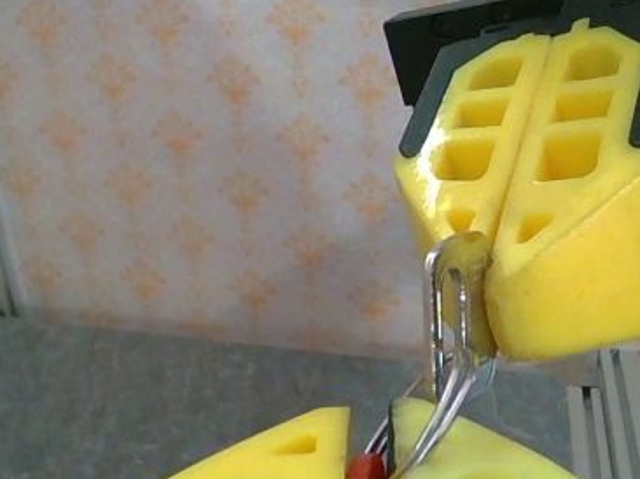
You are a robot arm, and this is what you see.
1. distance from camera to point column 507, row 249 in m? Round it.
0.10 meters
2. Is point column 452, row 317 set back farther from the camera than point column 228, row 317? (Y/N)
N
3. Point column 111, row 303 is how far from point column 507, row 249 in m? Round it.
0.84 meters
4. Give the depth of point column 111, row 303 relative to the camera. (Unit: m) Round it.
0.88 meters
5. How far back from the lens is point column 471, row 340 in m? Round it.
0.10 meters
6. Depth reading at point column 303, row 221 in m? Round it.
0.76 meters
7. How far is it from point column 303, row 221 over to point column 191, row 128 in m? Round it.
0.16 meters
